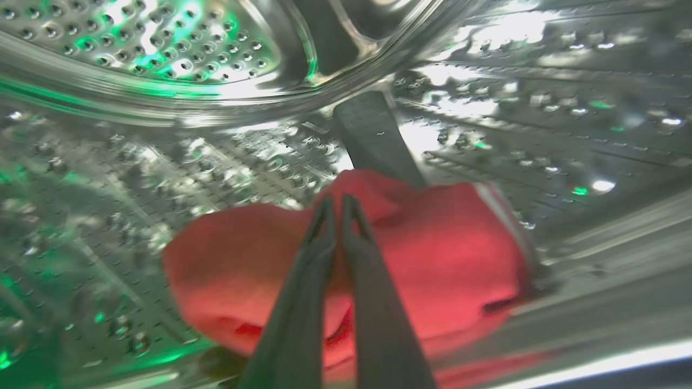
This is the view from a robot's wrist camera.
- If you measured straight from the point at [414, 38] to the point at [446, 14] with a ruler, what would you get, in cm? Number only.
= 3.8
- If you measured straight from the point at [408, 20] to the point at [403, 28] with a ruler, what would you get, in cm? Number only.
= 0.9
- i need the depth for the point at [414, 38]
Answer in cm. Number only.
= 28.6
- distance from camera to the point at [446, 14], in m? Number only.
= 0.263
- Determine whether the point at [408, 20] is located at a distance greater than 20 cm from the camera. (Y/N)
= Y
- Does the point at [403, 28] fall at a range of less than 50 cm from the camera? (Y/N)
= Y
